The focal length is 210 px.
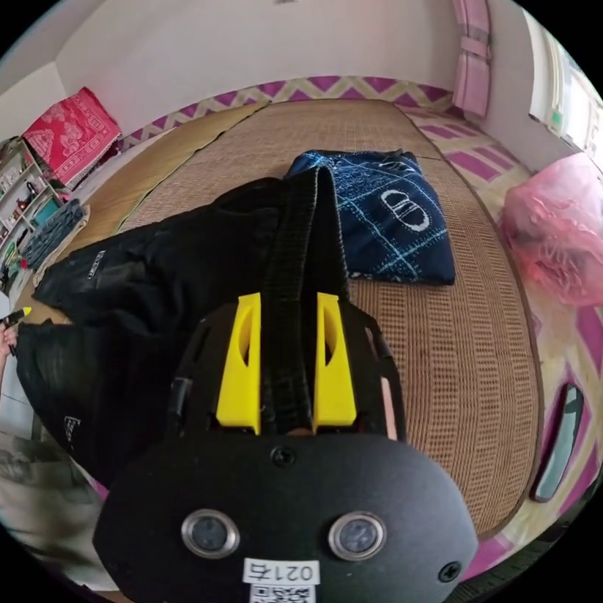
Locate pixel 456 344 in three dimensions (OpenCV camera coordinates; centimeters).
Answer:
(25.4, 7.0, 28.2)

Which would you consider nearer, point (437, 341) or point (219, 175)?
point (437, 341)

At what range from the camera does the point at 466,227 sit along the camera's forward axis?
38.9cm

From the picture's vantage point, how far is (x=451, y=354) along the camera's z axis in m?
0.275

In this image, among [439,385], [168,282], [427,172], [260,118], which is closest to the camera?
[439,385]

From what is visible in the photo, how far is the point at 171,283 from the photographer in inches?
13.77

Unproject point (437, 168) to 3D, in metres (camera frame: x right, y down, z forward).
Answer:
(0.479, -0.455, 0.544)

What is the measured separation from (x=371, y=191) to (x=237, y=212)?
0.946ft

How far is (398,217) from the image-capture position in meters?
0.339

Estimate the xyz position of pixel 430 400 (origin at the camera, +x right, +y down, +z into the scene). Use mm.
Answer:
(187, 141, 248)

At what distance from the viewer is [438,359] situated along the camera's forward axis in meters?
0.275

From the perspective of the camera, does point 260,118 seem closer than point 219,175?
No

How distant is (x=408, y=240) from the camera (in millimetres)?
324

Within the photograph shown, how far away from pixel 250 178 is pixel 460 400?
2.500 ft

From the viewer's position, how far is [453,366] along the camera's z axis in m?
0.266

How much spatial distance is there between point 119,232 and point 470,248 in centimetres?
105.1

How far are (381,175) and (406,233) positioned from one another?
0.615ft

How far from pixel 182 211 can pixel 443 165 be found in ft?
3.007

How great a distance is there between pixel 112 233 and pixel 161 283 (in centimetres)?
52.4

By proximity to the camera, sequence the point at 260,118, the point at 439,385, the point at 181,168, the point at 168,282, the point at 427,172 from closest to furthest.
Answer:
the point at 439,385, the point at 168,282, the point at 427,172, the point at 181,168, the point at 260,118

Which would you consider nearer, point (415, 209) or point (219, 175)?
point (415, 209)

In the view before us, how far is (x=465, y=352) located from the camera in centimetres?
27.2

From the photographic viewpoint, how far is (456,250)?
36.4cm
